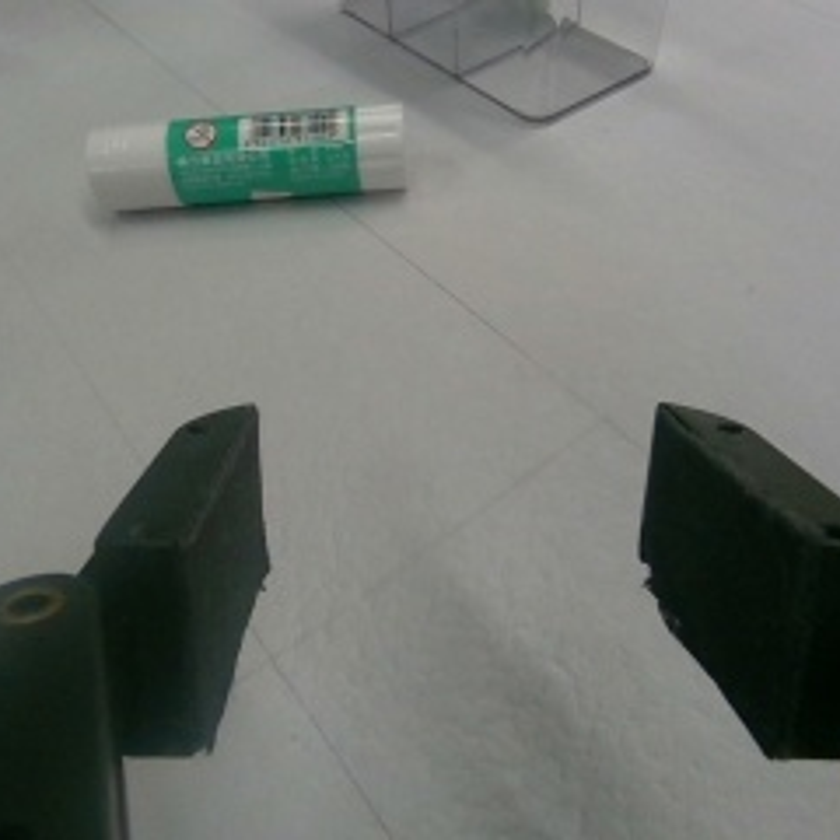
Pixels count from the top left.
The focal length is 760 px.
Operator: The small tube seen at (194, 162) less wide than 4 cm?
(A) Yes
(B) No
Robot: A
